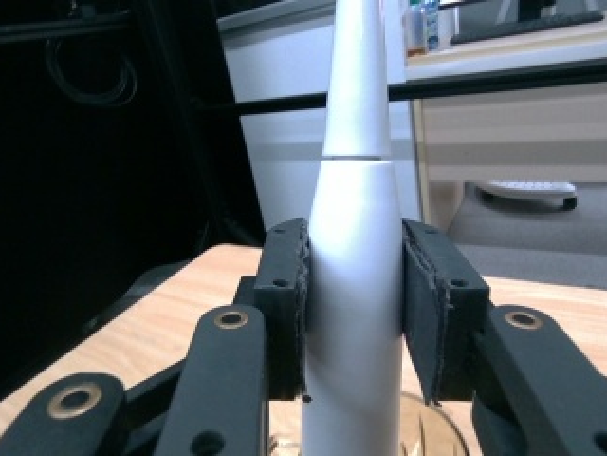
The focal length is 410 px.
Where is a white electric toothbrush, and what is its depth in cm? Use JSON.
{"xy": [351, 411], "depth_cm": 9.5}
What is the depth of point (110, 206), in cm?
137.7
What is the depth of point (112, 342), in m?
0.47
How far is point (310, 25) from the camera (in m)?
1.30
